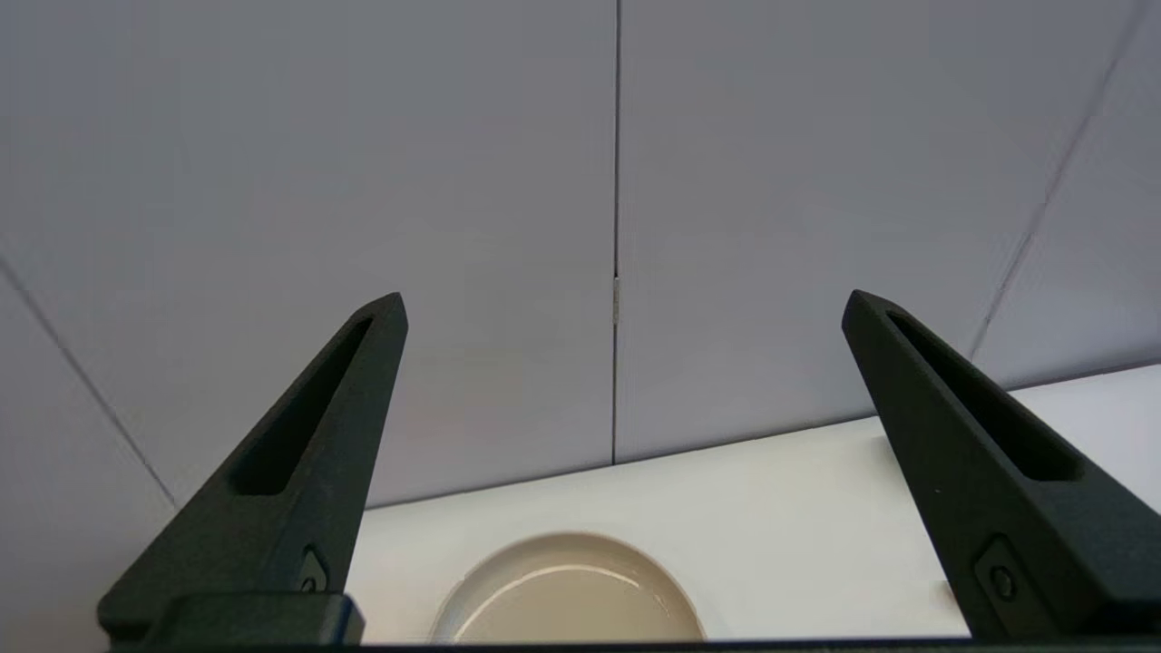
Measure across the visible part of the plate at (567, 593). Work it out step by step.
True size ≈ 18.3 cm
Edge pixels: (454, 588), (678, 586)
Size in pixels = √((678 − 454)² + (588 − 586)²) = 224 px
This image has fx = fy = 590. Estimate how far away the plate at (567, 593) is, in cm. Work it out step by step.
Distance = focal length × true size / size in pixels = 590 × 18.3 / 224 = 48.2 cm
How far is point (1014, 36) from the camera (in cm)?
40.3
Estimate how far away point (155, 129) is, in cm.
33.0
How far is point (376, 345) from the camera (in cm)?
10.3
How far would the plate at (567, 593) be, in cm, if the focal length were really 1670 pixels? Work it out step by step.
Distance = focal length × true size / size in pixels = 1670 × 18.3 / 224 = 136.4 cm
